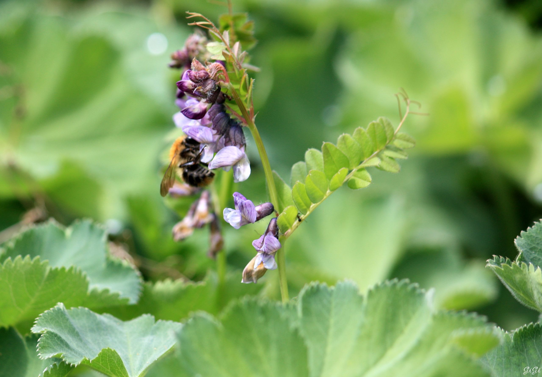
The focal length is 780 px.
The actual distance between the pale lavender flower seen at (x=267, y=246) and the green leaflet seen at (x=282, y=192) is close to 19 mm.
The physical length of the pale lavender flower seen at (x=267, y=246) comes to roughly 12 mm.
